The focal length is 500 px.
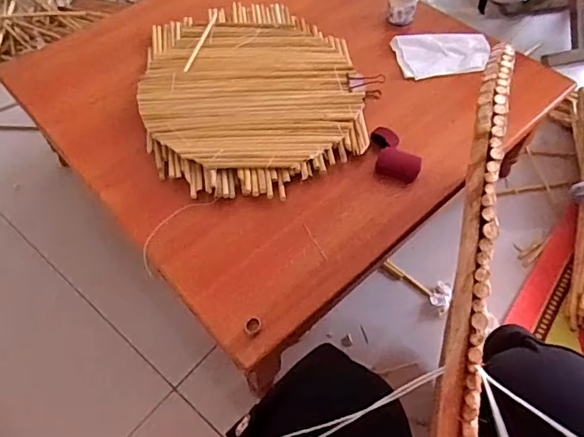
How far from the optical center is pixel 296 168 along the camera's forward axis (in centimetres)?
70.1

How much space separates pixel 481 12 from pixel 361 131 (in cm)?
82.2

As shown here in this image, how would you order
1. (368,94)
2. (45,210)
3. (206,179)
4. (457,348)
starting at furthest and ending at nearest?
(45,210), (368,94), (206,179), (457,348)

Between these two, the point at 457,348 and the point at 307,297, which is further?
the point at 307,297

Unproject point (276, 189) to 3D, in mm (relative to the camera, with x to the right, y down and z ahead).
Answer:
(-21, -40, 695)

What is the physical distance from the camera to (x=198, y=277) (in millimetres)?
626

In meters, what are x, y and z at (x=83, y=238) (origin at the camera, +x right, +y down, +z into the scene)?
(-0.454, 0.044, 1.074)

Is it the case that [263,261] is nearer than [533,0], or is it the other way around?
[263,261]

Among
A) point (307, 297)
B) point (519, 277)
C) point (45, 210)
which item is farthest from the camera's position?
point (45, 210)

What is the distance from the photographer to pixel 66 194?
1.053 m

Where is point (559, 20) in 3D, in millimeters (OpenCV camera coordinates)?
(657, -487, 1232)

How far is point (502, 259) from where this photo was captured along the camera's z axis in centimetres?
91.0

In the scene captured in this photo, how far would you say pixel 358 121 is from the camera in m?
0.753

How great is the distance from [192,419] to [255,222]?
326 mm

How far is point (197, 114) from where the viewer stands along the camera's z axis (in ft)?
2.472

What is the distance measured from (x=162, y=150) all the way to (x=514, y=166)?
27.77 inches

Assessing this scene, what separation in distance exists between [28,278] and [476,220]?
4.634 ft

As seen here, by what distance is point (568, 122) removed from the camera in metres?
1.066

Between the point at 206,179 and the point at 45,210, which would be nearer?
the point at 206,179

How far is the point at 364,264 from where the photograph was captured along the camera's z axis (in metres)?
0.639

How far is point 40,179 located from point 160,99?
457mm

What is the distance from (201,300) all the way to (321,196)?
0.220 m

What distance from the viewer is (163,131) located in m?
0.735
